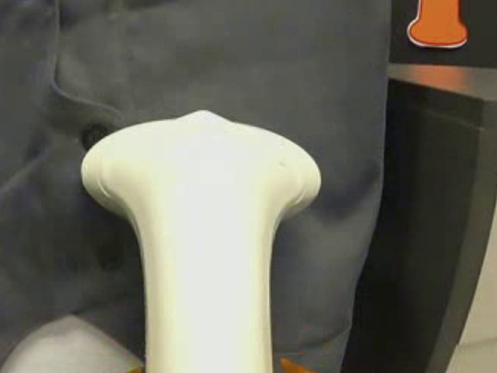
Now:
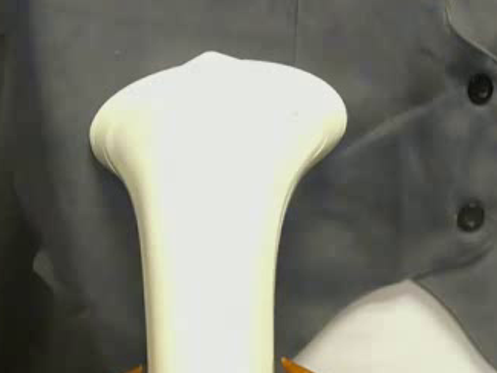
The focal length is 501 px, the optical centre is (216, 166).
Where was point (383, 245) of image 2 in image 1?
[34, 285]
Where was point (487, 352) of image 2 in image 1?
out of view
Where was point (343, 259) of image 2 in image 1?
[6, 297]
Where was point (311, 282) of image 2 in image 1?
out of view
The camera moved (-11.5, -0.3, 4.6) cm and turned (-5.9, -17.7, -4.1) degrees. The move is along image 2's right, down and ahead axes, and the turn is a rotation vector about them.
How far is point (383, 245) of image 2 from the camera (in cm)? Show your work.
Match in image 1: (34, 285)
Lens distortion: too large to triangulate
Depth ≈ 26.2 cm
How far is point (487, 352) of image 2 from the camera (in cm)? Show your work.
Match in image 1: out of view, so can't triangulate
Depth ≈ 25.0 cm
